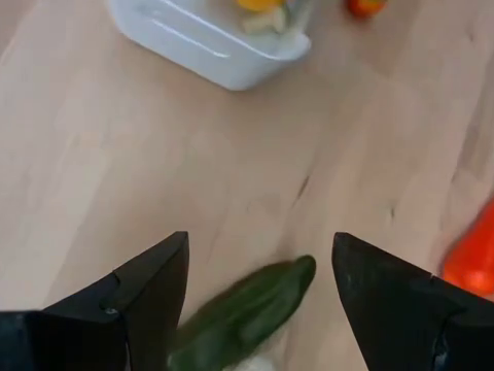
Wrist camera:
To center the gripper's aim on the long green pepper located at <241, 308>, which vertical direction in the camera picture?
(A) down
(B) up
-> (A)
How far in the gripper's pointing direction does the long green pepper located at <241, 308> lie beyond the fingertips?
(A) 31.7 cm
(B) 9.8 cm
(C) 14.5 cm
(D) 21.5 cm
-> (B)
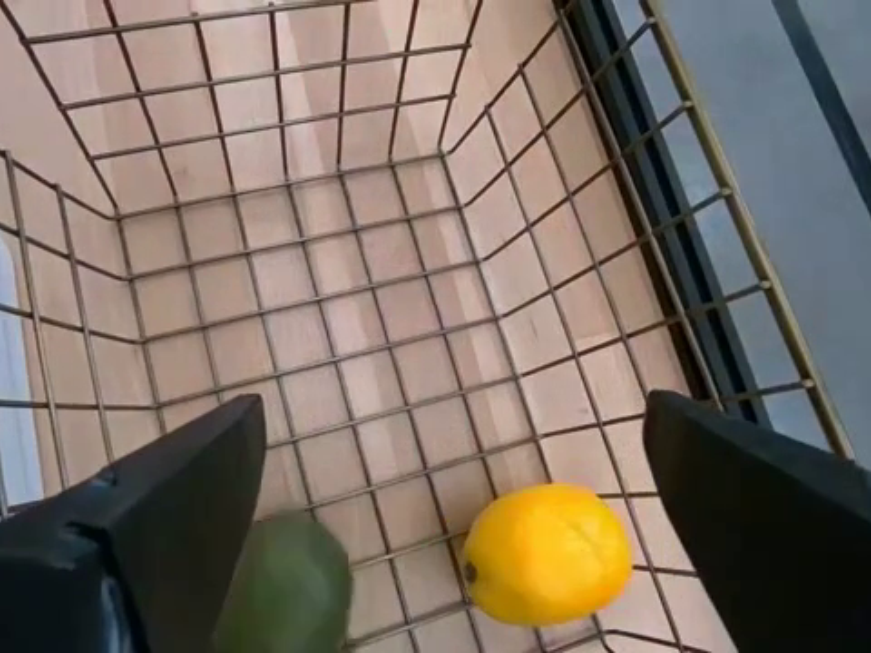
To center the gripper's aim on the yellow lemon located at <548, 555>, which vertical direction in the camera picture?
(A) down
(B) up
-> (A)
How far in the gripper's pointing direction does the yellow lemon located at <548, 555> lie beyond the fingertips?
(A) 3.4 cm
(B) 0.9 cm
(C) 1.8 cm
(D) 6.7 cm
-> (D)
